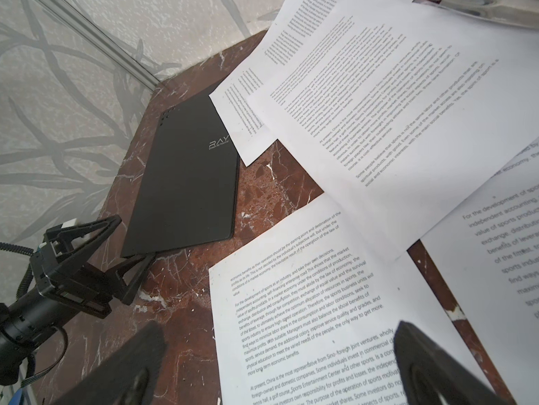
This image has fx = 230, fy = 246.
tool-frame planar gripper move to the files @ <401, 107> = 0.127 m right and 0.058 m up
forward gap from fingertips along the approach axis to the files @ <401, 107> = 0.182 m
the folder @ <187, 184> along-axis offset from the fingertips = 0.305 m
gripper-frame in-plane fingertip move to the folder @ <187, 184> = 0.148 m left and 0.071 m down
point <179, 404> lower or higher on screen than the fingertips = lower
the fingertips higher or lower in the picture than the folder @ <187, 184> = lower
